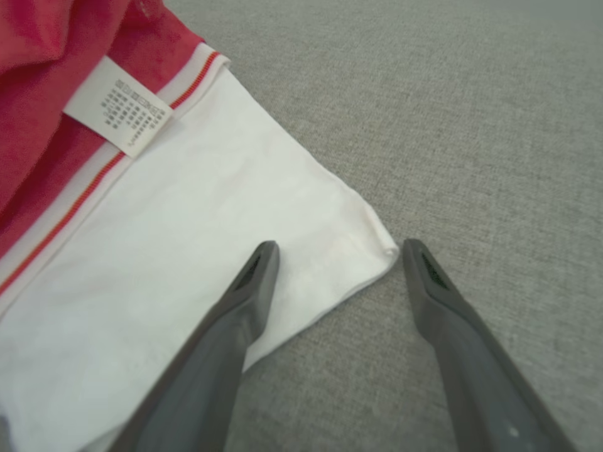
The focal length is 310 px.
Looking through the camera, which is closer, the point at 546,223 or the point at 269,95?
the point at 546,223

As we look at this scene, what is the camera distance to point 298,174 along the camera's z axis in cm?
12.0

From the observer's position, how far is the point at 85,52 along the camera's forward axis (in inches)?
4.29

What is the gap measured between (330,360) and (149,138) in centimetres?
11.2

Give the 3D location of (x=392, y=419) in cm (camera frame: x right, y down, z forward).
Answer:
(2.4, 5.0, 7.7)

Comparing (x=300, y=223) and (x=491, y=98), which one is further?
(x=491, y=98)

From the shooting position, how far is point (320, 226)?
0.353ft

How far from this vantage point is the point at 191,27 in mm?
199

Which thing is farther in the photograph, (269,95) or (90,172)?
(269,95)

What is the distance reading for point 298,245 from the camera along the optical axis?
0.105 m

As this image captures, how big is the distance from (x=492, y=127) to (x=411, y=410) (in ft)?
0.371

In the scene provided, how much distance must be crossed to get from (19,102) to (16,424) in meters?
0.094

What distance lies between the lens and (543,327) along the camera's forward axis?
8.2cm

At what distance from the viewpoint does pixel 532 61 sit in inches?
5.85

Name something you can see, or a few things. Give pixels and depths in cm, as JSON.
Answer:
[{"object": "care label", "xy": [119, 103], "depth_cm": 12.2}]

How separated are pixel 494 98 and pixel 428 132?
0.132 ft

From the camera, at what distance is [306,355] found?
0.290 ft

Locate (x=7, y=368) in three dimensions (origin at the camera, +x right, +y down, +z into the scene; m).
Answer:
(-0.087, 0.042, 0.096)
